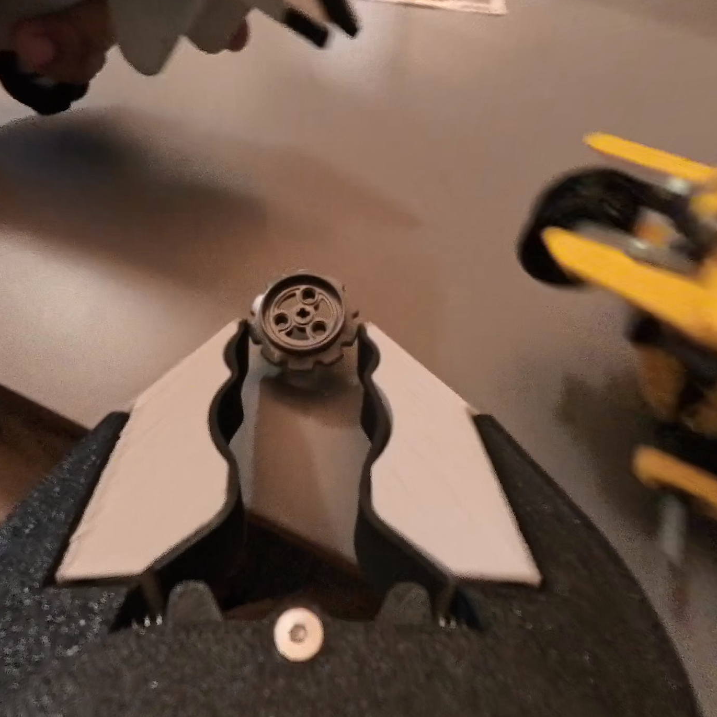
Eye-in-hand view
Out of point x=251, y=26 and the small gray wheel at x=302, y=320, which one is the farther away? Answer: Point x=251, y=26 is the farther one.
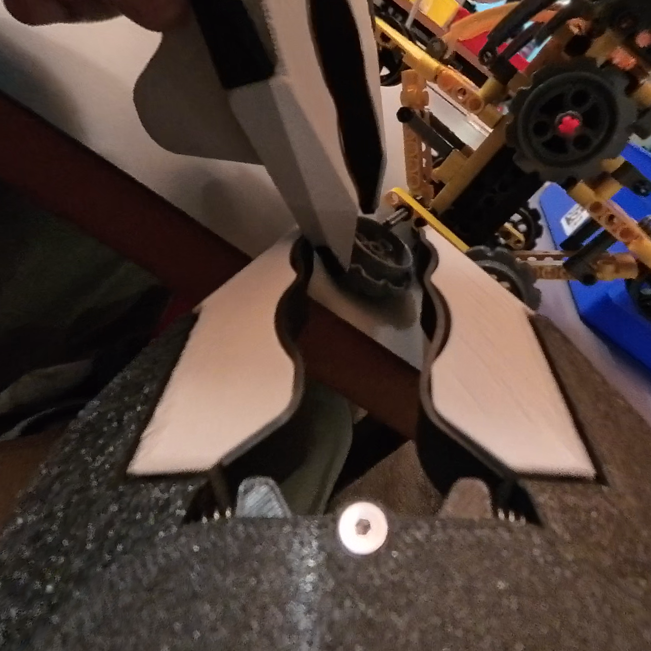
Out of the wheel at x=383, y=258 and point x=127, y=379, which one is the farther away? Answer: The wheel at x=383, y=258 is the farther one.
